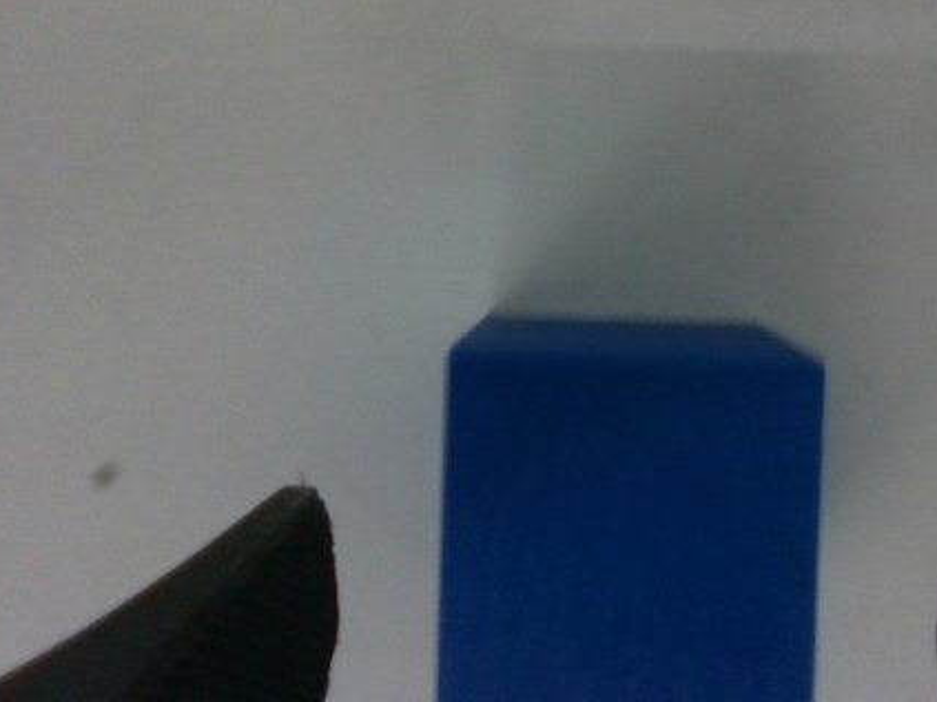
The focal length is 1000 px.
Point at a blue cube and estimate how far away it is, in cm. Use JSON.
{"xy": [634, 503], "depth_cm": 12.5}
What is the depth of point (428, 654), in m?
0.175
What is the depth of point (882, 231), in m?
0.173
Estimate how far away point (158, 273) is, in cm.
17.1
